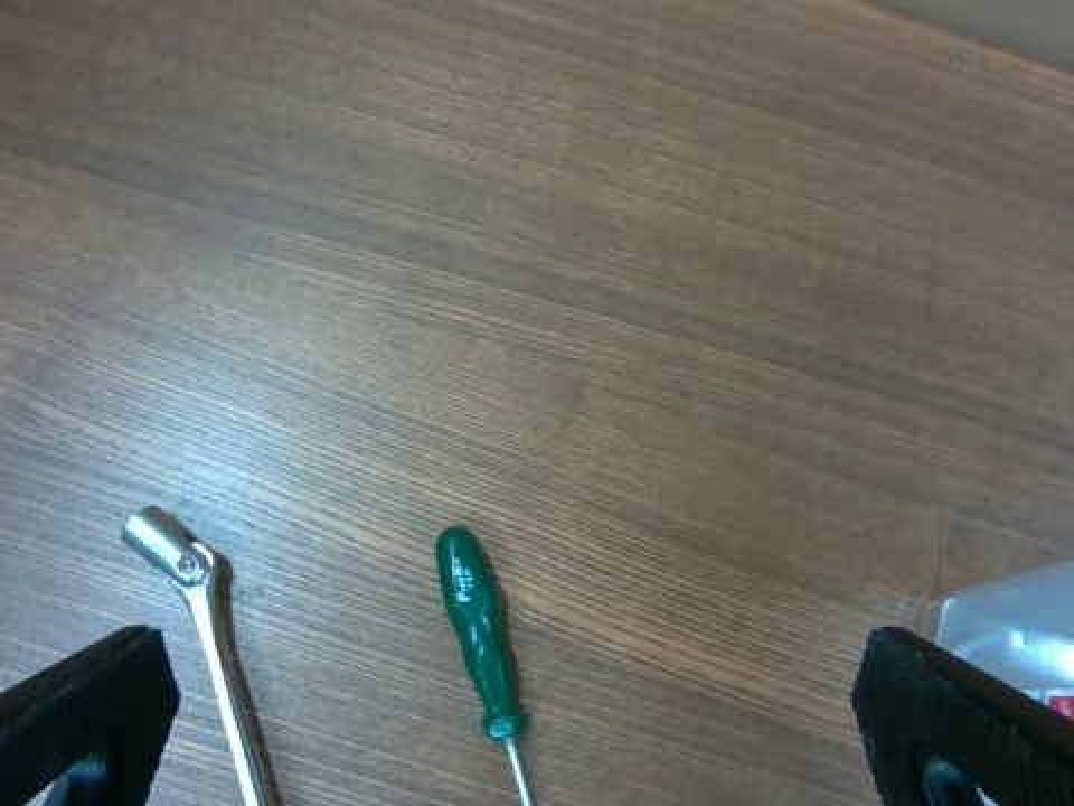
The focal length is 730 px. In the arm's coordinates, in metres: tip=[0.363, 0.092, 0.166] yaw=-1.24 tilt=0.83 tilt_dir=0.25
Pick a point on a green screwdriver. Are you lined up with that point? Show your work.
Green screwdriver: at (466, 580)
Going straight down, the gripper lands at: (473, 677)
Gap right in the image ≈ -0.003 m
Gap up in the image ≈ 0.033 m
Image right, in the arm's axes = (cos(yaw), sin(yaw)) = (cos(-1.24), sin(-1.24)) = (0.325, -0.946)
Image up, in the arm's axes = (-sin(yaw), cos(yaw)) = (0.946, 0.325)
Move = gap right * image right + gap up * image up = -0.003 * (0.325, -0.946) + 0.033 * (0.946, 0.325) = (0.030, 0.014) m
New position = tip + move = (0.363, 0.092) + (0.030, 0.014) = (0.393, 0.106) m
Distance to move = sqrt(0.030^2 + 0.014^2) = 0.033 m
Lined up (within 0.02 m)? 0.033 >= 0.02, so no
